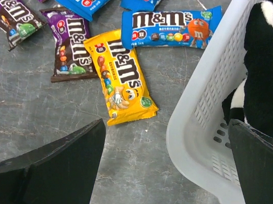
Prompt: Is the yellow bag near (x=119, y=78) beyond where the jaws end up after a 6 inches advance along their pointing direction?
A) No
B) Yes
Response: A

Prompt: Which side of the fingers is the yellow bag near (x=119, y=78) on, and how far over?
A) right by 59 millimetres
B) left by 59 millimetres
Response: B

